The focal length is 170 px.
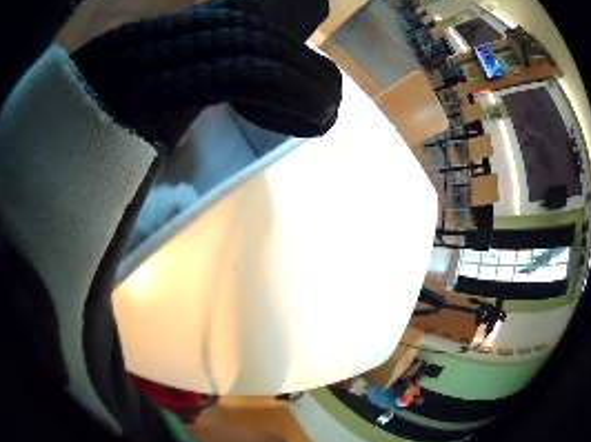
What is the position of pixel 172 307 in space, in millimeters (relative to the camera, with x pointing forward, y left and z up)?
(186, 171, -127)

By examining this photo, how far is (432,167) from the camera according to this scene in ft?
8.08

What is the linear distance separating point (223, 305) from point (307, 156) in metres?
0.27

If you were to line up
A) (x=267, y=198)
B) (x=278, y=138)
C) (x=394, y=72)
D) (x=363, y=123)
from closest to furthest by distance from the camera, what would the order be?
(x=278, y=138), (x=267, y=198), (x=363, y=123), (x=394, y=72)

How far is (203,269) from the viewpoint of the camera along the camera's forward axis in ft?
0.68

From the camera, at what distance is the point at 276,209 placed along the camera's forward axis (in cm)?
25.2

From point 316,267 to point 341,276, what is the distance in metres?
0.07

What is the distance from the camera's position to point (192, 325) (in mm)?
198

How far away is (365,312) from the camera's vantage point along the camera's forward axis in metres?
0.38

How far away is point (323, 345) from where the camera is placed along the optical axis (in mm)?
322

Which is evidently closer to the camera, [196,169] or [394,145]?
[196,169]

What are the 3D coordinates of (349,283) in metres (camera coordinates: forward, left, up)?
(0.339, -0.116, -0.133)

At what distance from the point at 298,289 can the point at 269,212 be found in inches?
5.63

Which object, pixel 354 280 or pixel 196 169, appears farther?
pixel 354 280

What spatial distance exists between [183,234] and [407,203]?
551mm

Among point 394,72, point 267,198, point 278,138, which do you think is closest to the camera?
point 278,138

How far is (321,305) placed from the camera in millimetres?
307

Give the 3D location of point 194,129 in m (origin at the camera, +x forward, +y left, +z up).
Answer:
(0.178, 0.133, 0.118)

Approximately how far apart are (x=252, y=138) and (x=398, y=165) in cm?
41.6

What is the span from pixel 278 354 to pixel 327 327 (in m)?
0.11

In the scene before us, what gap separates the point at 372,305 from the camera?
390 millimetres

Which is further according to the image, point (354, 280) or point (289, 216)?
point (354, 280)

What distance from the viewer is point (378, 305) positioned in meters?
0.41
